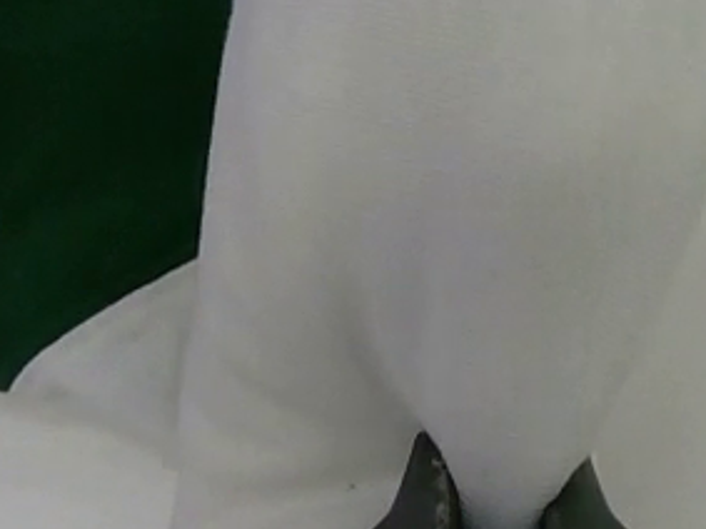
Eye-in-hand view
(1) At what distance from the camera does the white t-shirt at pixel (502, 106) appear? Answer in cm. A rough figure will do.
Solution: Approximately 15 cm.
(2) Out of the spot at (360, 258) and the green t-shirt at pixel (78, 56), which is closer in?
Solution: The spot at (360, 258).
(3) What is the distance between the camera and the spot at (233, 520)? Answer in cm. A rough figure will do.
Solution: Approximately 21 cm.
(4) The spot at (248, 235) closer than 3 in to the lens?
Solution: No.
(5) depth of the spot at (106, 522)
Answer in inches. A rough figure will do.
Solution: Approximately 10 in.
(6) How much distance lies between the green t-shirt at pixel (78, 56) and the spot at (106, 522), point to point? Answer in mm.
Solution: Approximately 113 mm.
